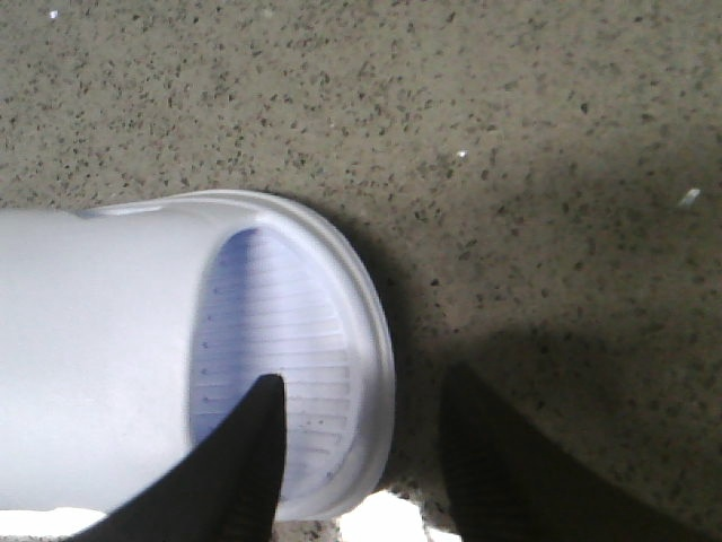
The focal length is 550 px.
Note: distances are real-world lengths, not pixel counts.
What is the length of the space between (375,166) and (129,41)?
0.417ft

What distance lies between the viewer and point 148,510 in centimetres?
6.8

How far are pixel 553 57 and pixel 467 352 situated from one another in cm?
9.1

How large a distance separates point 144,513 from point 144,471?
0.077m

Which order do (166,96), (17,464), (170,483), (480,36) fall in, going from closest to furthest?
1. (170,483)
2. (17,464)
3. (480,36)
4. (166,96)

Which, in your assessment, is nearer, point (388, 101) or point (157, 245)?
point (157, 245)

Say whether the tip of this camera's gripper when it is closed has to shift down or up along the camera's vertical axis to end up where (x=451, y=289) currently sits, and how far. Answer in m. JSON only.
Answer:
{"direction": "up", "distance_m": 0.023}

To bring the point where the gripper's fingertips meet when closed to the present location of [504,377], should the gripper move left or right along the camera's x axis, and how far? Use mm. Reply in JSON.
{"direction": "right", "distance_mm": 38}

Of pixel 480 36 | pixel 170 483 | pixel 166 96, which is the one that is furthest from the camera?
pixel 166 96

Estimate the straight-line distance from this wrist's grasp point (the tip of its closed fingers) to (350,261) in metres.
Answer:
0.046

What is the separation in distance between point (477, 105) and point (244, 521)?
136 mm

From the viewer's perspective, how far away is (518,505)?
0.222ft

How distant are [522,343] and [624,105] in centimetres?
7.2

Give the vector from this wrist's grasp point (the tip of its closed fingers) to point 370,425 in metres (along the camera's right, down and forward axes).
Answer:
(0.001, 0.010, 0.023)

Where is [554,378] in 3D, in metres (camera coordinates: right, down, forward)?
(0.050, 0.032, 0.148)

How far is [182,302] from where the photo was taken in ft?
0.474

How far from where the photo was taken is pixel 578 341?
147mm

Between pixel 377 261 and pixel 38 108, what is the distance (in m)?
0.172

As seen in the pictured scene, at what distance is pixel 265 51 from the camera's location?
0.669 feet

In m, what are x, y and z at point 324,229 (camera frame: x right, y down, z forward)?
(-0.012, -0.008, 0.158)

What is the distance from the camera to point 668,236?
0.476 feet

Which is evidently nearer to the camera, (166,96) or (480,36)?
(480,36)

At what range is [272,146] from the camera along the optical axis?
194 mm

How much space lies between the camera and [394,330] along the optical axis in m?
0.166

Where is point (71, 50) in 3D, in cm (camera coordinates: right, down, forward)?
(-12.7, -9.0, 24.0)

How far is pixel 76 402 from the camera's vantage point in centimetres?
13.9
